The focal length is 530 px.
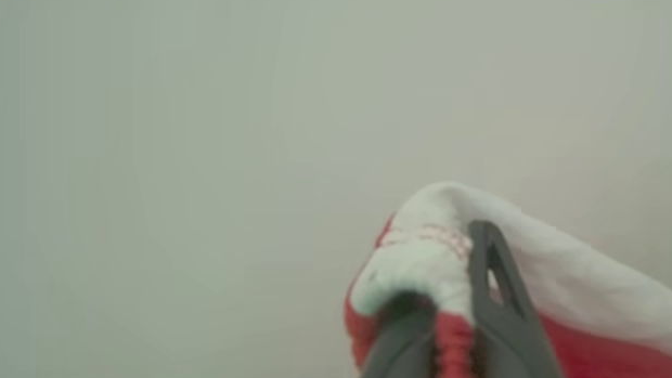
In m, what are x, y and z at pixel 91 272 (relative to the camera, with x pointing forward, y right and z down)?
(0.244, -0.102, 0.036)

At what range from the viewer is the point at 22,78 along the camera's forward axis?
0.752 ft

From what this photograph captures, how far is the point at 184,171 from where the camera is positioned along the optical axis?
25.5 centimetres

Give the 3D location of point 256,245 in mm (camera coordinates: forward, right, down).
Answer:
(269, -38, 28)

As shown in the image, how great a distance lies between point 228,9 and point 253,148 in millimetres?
63

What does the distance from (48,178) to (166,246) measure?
5.2 centimetres

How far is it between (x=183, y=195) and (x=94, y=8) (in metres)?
0.083

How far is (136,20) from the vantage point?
24.1 cm

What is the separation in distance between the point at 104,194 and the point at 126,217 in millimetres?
13

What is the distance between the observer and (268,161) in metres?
0.268

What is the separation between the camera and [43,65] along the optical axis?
9.11 inches

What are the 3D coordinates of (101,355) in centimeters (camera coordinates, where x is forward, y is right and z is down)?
(24.5, -10.0, 7.3)

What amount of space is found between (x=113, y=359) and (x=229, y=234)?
0.073 meters

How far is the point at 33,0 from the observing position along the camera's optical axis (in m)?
0.227

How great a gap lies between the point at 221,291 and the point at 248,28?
0.124 meters

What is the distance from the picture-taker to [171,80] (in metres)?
0.249

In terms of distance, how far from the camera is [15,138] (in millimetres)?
231

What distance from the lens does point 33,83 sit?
0.756 feet
